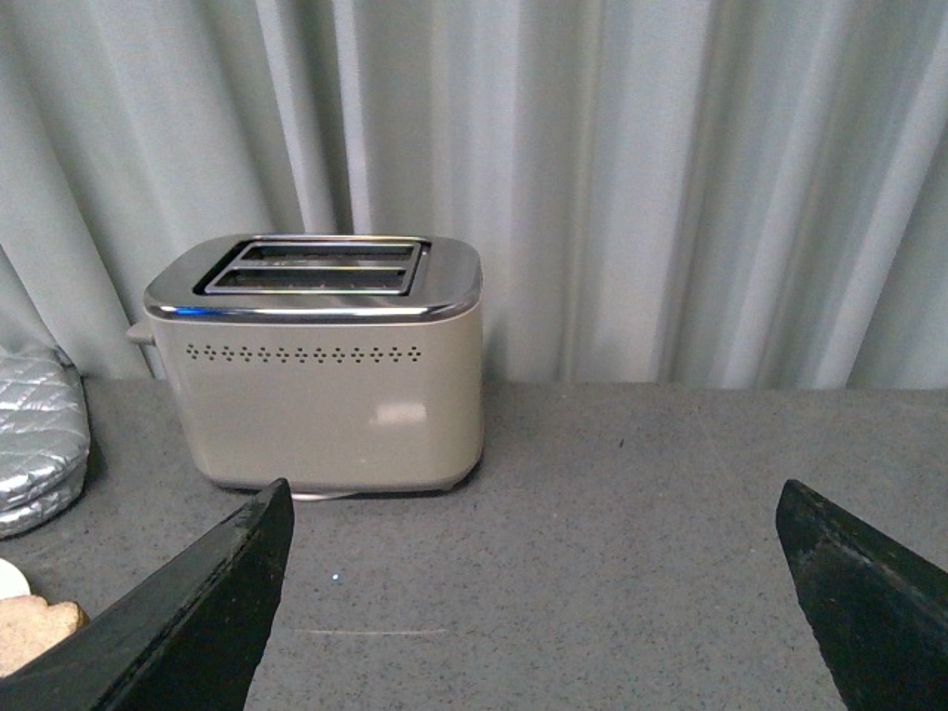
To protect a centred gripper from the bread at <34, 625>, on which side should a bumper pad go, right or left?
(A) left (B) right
A

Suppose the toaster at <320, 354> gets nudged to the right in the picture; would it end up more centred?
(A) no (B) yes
B

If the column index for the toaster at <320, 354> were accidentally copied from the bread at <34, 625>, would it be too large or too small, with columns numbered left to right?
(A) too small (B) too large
A

